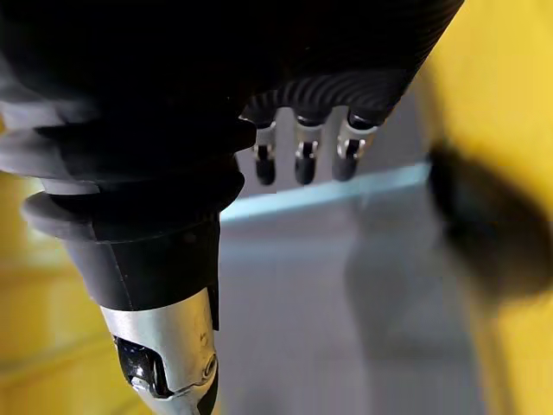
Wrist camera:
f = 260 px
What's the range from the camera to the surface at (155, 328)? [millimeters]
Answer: 72
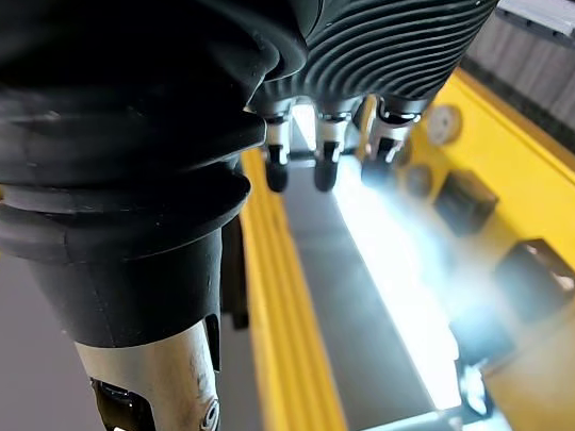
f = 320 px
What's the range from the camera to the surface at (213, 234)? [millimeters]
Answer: 69
